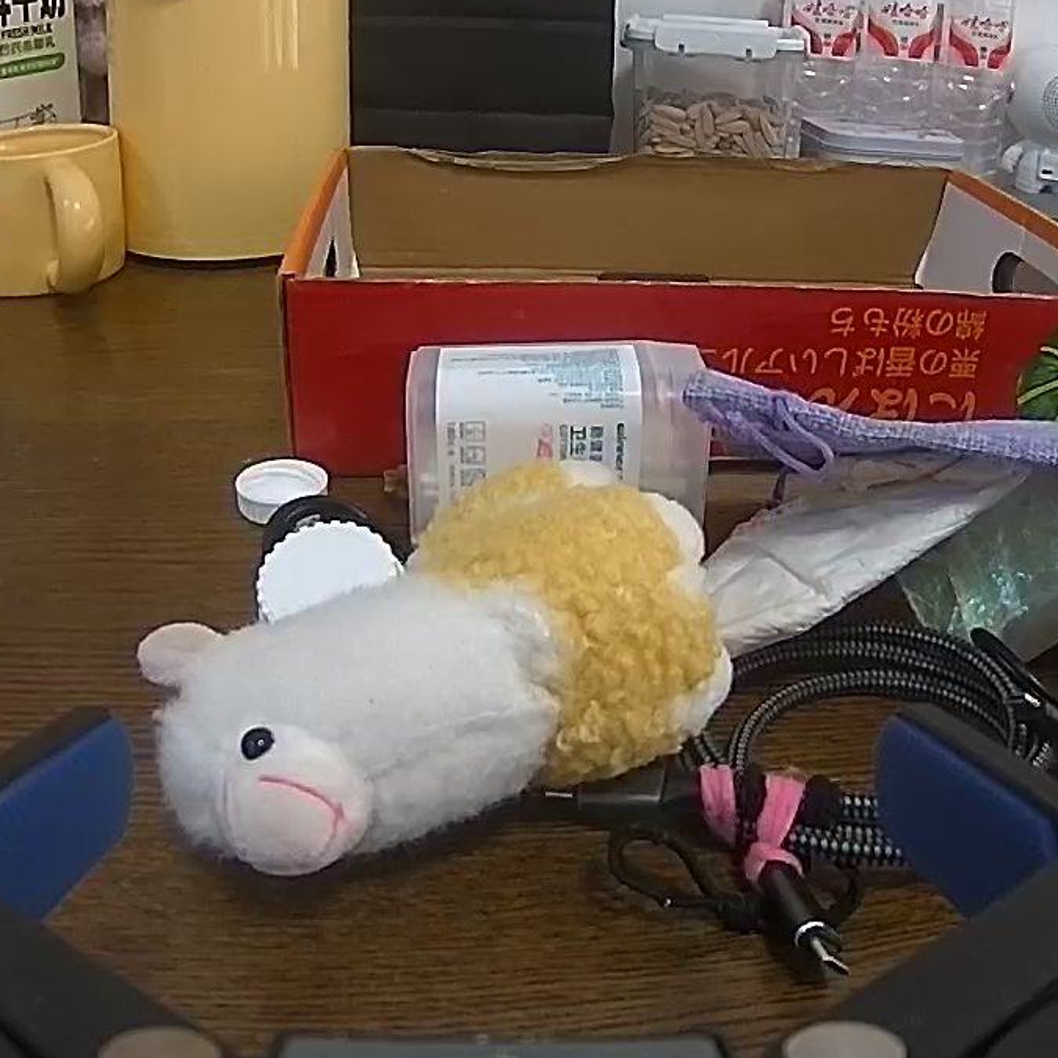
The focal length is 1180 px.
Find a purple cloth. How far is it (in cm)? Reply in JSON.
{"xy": [770, 423], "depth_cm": 27.5}
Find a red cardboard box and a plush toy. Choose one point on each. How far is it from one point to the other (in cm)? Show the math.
Red cardboard box: pixel (588, 240), depth ≈ 60.4 cm
Plush toy: pixel (544, 643), depth ≈ 22.1 cm
Offset across the image ≈ 14.3 cm
Depth offset = 60.4 - 22.1 = 38.3 cm
Straight-line distance = √(offset across the image² + depth offset²) = √(14.3² + 38.3²) = 40.9 cm
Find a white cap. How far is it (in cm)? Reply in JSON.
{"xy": [265, 488], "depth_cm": 37.5}
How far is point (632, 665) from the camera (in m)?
0.223
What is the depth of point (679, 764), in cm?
24.4
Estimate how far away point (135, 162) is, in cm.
62.2
